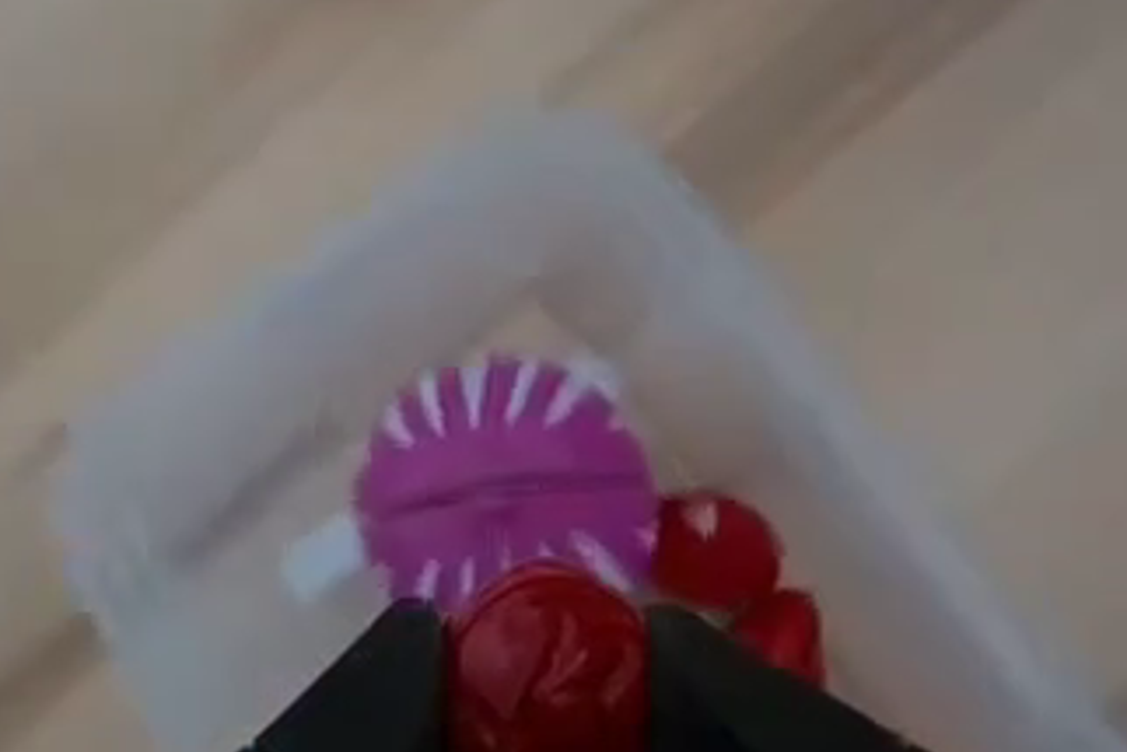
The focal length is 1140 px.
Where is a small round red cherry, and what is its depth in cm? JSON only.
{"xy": [719, 550], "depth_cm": 20.4}
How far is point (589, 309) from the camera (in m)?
0.24
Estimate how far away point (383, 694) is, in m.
0.08
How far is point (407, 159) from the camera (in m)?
0.26
